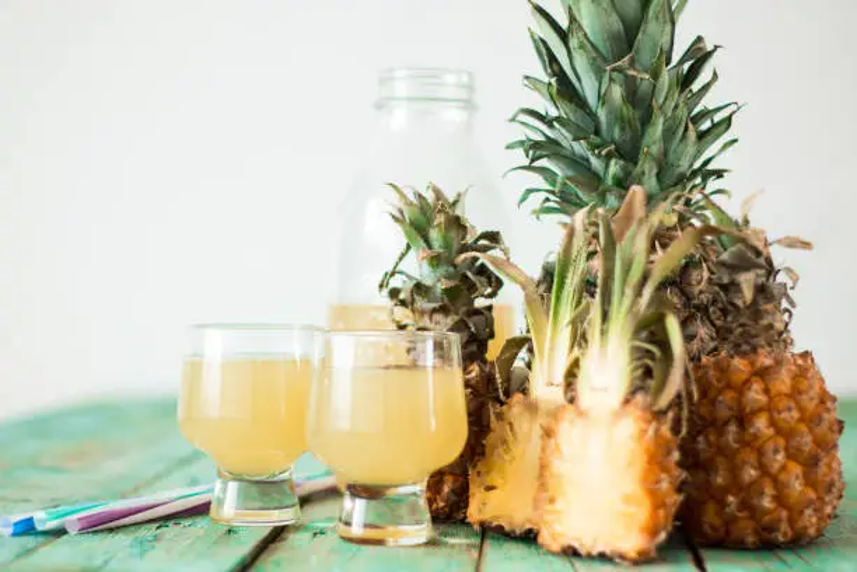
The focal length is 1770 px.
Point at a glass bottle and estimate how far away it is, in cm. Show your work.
Position in the image: (412, 161)
Endpoints: (370, 327), (446, 72)
Apparent span = √((446 − 370)² + (327 − 72)²) = 266 px
Real span ≈ 14.8 cm
Depth = focal length × real span / apparent span = 1770 × 14.8 / 266 = 98.5 cm
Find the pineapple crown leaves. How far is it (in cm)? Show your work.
Position in the image: (636, 307)
Endpoints: (616, 405), (644, 192)
Apparent span = √((644 − 616)² + (405 − 192)²) = 215 px
Real span ≈ 8.8 cm
Depth = focal length × real span / apparent span = 1770 × 8.8 / 215 = 72.4 cm
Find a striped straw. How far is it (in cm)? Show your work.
Position in the image: (172, 506)
Endpoints: (66, 526), (335, 481)
Apparent span = √((335 − 66)² + (526 − 481)²) = 273 px
Real span ≈ 12.3 cm
Depth = focal length × real span / apparent span = 1770 × 12.3 / 273 = 79.7 cm
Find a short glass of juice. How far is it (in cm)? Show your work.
Position in the image: (388, 426)
Endpoints: (380, 541), (394, 331)
Apparent span = √((394 − 380)² + (541 − 331)²) = 210 px
Real span ≈ 8.9 cm
Depth = focal length × real span / apparent span = 1770 × 8.9 / 210 = 75.0 cm
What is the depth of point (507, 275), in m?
0.771
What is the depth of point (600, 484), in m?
0.712
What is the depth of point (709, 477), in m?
0.752
